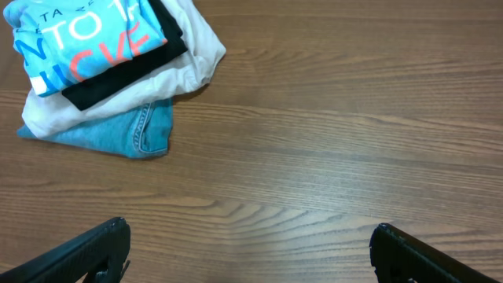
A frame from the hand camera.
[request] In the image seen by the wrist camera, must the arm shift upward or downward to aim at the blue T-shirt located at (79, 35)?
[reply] up
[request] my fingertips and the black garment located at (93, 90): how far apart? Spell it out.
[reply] fourteen inches
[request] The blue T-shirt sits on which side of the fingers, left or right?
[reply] left
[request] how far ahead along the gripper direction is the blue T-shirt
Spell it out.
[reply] ten inches
